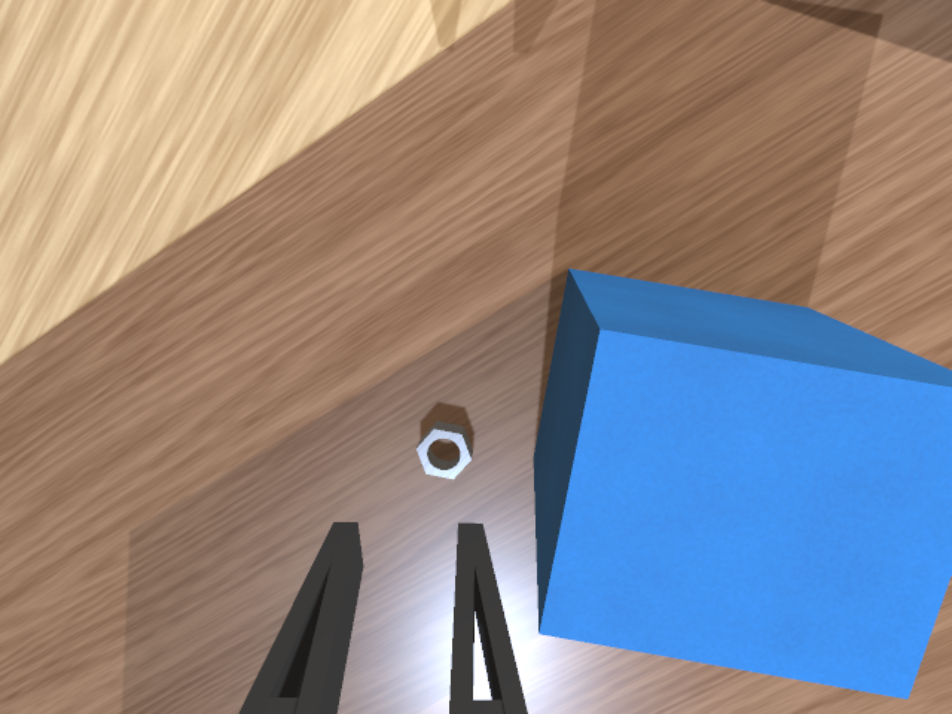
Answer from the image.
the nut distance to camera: 194 millimeters
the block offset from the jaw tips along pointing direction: 15 millimeters
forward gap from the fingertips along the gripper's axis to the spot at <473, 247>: 102 millimeters
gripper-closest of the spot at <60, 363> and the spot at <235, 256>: the spot at <235, 256>
